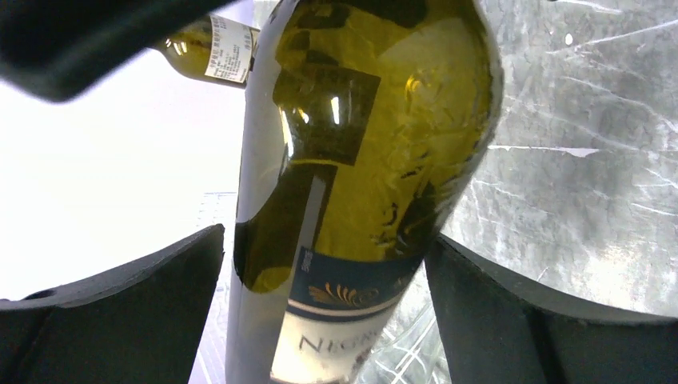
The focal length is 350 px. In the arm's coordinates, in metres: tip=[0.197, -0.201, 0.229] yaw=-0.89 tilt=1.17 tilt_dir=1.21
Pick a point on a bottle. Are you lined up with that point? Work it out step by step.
Bottle: pixel (208, 50)
Going straight down, the gripper lands at: (531, 223)
Error right in the image ≈ -0.251 m
Error up in the image ≈ 0.178 m
Image right, in the arm's axes = (cos(yaw), sin(yaw)) = (cos(-0.89), sin(-0.89)) = (0.629, -0.777)
Image up, in the arm's axes = (-sin(yaw), cos(yaw)) = (0.777, 0.629)
Move = error right × image right + error up × image up = -0.251 × (0.629, -0.777) + 0.178 × (0.777, 0.629) = (-0.020, 0.307) m
New position = tip + move = (0.197, -0.201) + (-0.020, 0.307) = (0.177, 0.106) m
Length of the move = √((-0.020)² + 0.307²) = 0.308 m
Lined up (within 0.02 m)? 0.308 ≥ 0.02, so no
